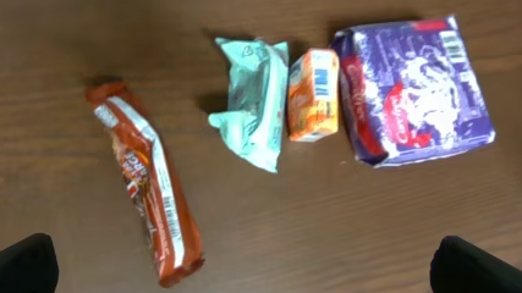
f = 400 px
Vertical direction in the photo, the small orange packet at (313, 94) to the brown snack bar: down.
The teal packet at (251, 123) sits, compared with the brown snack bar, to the right in the photo.
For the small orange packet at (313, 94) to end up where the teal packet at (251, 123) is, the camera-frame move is 5.2 cm left, 2.4 cm down and 0.7 cm back.
